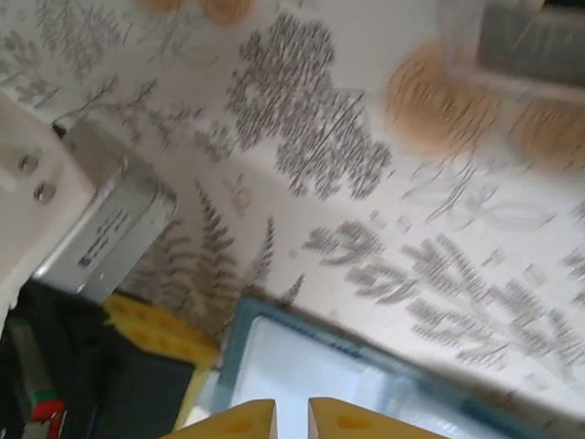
1. How much is the distance from the surface at [366, 77] to the surface at [221, 208]?
0.086 m
2. Can you estimate how far the surface at [524, 343] is from the surface at [144, 102]?
0.197 m
3. For this image, is the camera closer to the surface at [221, 208] or not, when compared with the surface at [524, 343]?
no
4. Which is the more faraway one, the surface at [144, 102] or the surface at [539, 220]?
the surface at [144, 102]
